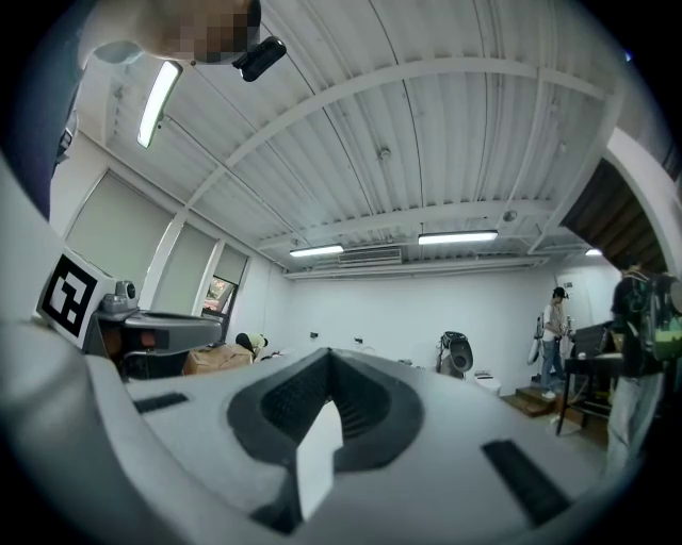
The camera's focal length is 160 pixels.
Prompt: Seen from the camera, which is farther off, the point at (368, 324) or the point at (342, 176)?
a) the point at (368, 324)
b) the point at (342, 176)
Response: a

Prompt: Which sits further from the lens, the point at (343, 188) or the point at (432, 136)?
a) the point at (343, 188)
b) the point at (432, 136)
Response: a

Prompt: So how far away from us is the point at (354, 218) in this picture?
a) 1.22 metres
b) 8.97 metres
c) 4.61 metres
d) 2.37 metres
Response: d

Prompt: Which of the point at (354, 285) and the point at (231, 161) is the camera farther from?
a) the point at (354, 285)
b) the point at (231, 161)
Response: a

Prompt: How far is the point at (354, 285) to the point at (343, 188)?
a) 4.72 metres
b) 2.30 metres
c) 6.76 metres
d) 3.30 metres
Response: b

Prompt: how far away is the point at (432, 136) from the point at (354, 218)
a) 0.98 metres
b) 1.48 metres
c) 2.23 metres
Response: b

